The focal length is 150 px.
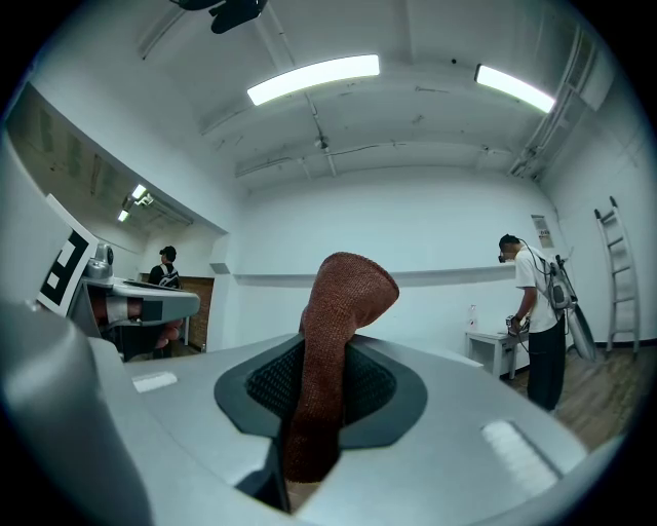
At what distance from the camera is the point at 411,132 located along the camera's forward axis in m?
1.558

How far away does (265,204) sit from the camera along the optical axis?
7.702 ft

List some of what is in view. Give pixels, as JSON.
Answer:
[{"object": "cloth", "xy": [338, 329]}]

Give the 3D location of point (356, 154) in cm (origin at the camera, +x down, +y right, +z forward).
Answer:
(-142.4, 38.9, 186.6)

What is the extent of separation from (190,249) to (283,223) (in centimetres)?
236.2

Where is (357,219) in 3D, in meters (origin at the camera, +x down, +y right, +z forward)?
(-0.485, 0.362, 1.847)

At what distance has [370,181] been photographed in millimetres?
1983

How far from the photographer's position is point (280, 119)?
5.049 feet

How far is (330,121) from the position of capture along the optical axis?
1.595 m

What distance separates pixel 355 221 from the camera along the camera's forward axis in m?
1.846

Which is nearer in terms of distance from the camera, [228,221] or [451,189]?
[451,189]

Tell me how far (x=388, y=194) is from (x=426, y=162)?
83.6cm

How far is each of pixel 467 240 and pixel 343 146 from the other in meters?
1.903

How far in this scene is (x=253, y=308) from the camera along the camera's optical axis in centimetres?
198.4

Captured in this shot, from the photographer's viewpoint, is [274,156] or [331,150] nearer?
[331,150]

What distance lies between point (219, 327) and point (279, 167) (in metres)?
2.500

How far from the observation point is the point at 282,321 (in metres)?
1.822
